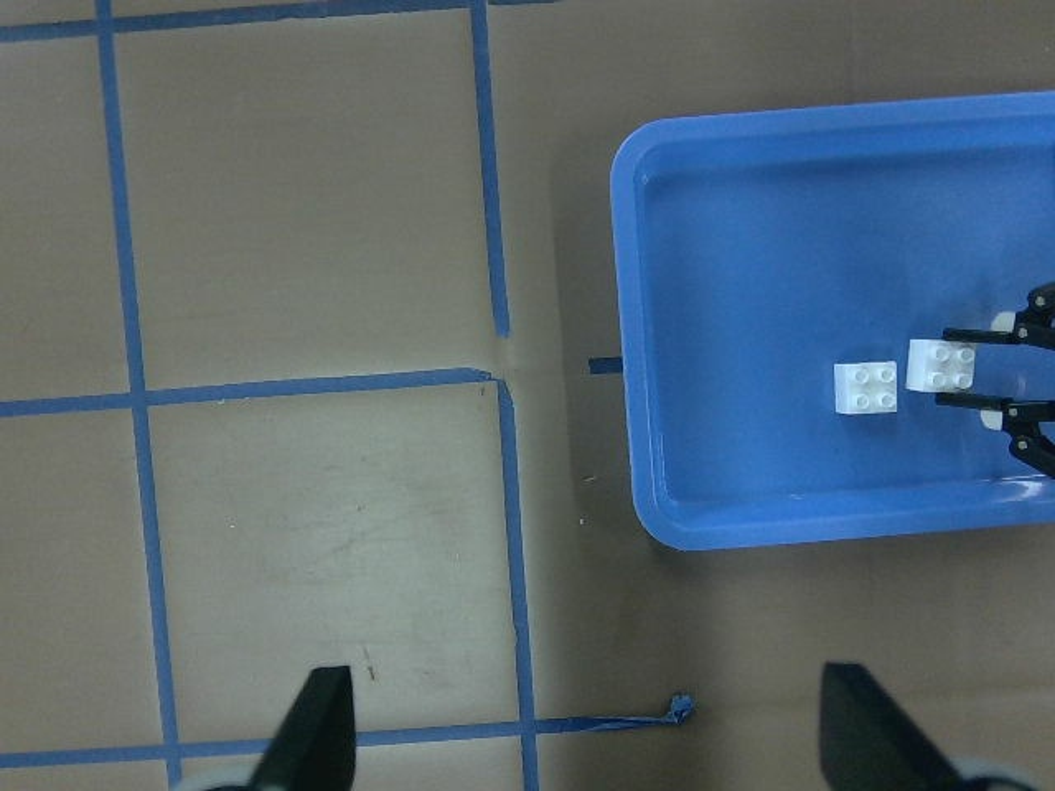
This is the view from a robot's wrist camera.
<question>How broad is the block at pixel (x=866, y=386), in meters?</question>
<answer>0.037 meters</answer>
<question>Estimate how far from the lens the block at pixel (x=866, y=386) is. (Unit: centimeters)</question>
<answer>48.1 centimeters</answer>
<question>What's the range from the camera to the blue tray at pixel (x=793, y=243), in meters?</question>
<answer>0.496 meters</answer>
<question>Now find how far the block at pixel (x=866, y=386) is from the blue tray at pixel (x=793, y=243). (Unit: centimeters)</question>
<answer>10.3 centimeters</answer>
